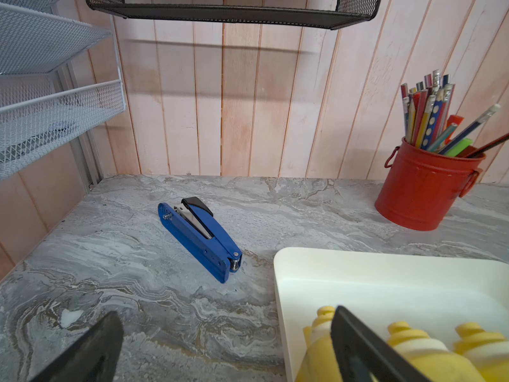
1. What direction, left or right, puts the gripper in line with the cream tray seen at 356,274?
right
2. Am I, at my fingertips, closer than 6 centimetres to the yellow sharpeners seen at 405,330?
no
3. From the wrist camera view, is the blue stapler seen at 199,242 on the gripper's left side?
yes
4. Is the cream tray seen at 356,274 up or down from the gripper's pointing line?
down
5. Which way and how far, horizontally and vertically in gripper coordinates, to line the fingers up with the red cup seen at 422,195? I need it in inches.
right by 11.4 inches, down by 2.1 inches
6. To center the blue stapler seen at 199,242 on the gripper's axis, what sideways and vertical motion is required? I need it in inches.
left by 1.3 inches, down by 3.1 inches
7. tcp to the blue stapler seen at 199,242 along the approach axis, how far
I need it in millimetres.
roughly 148 millimetres
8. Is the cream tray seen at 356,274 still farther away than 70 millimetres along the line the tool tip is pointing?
yes
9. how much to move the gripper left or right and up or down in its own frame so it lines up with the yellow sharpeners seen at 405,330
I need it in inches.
right by 4.7 inches, down by 2.0 inches
